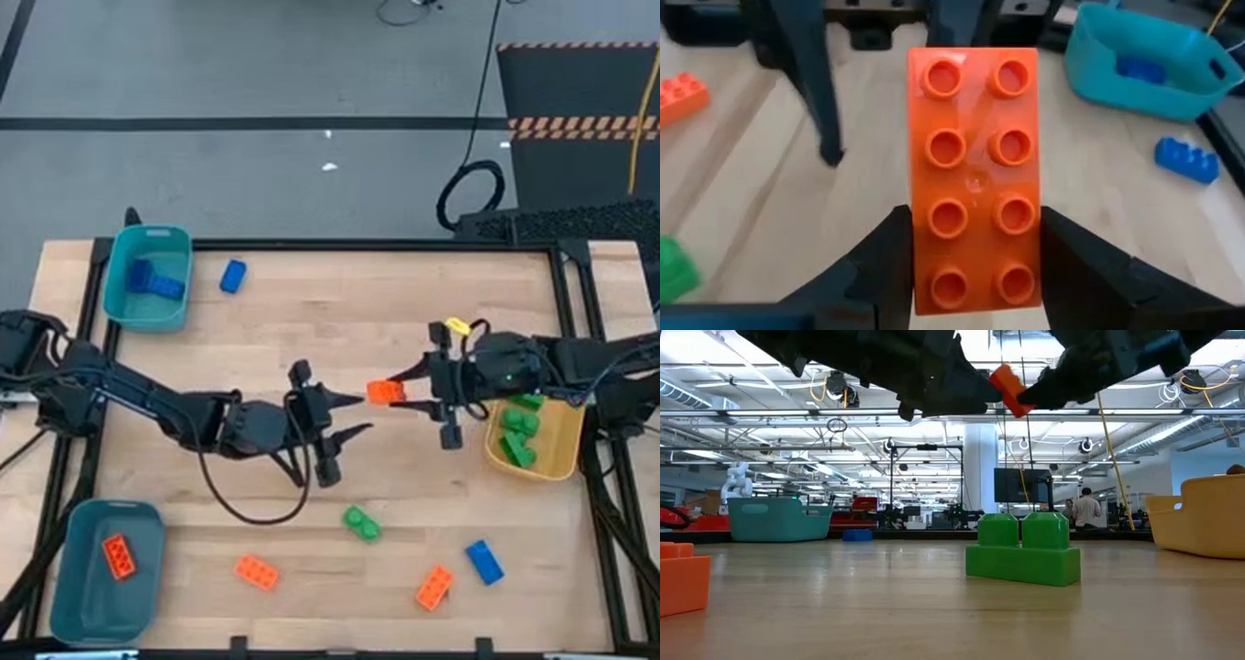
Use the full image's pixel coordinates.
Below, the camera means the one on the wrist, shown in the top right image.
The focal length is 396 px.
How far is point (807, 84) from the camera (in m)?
0.127
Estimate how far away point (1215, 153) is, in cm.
48.0
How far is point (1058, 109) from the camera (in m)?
0.480
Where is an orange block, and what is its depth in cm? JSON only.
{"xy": [975, 261], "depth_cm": 9.4}
